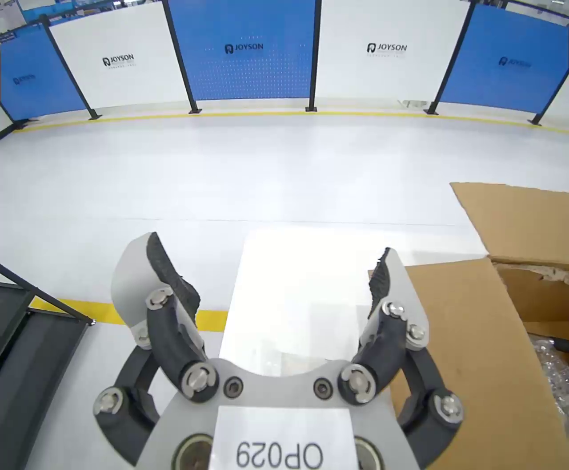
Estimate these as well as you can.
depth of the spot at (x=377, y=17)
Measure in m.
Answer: roughly 1.842 metres
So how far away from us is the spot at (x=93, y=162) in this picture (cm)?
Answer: roughly 190.3 centimetres
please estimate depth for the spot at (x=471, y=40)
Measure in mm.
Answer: roughly 1886 millimetres
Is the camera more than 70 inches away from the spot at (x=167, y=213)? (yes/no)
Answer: no
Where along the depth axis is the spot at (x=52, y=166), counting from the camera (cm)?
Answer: roughly 191.5 centimetres
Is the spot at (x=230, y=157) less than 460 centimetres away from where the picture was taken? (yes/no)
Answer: yes
